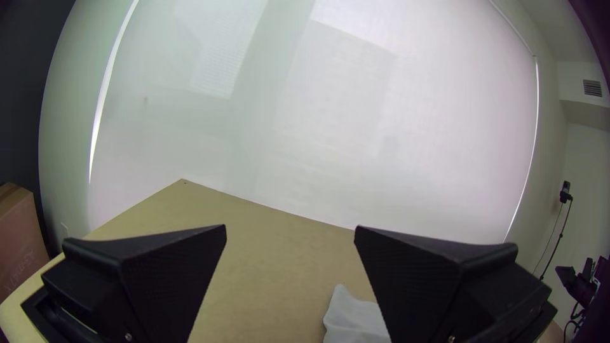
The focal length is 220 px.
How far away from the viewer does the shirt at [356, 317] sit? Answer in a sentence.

The shirt at [356, 317] is at a depth of 0.251 meters.

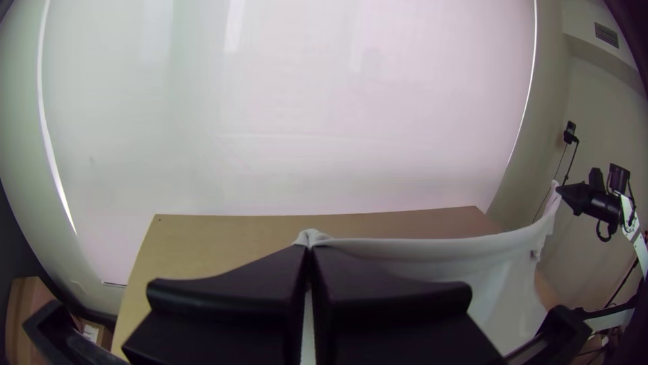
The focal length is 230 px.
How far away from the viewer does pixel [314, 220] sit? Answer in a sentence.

Pixel [314, 220] is at a depth of 0.639 meters.

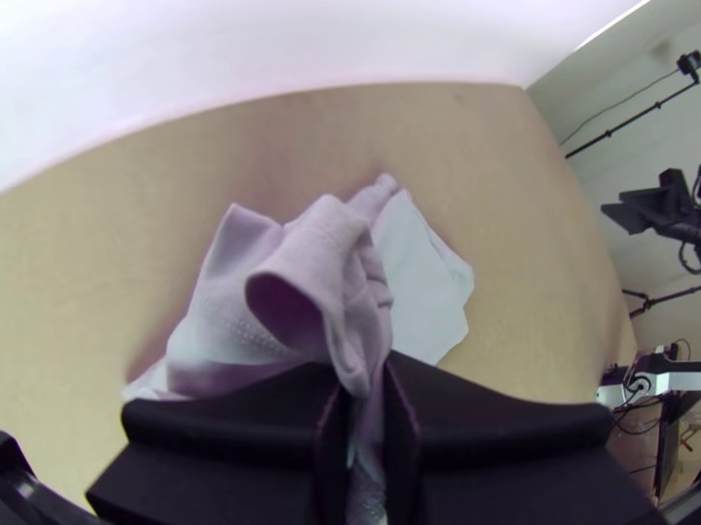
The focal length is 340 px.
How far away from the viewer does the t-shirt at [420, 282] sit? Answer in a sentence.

The t-shirt at [420, 282] is at a depth of 0.360 meters.

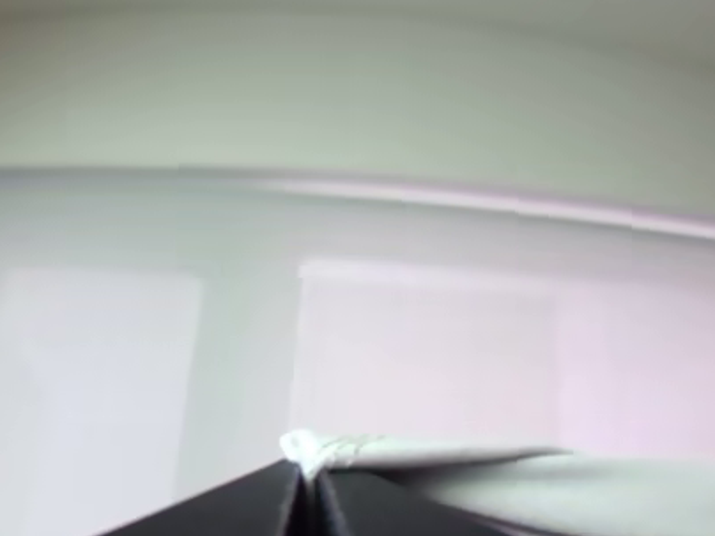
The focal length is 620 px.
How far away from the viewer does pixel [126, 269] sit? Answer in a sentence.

Pixel [126, 269] is at a depth of 0.777 meters.

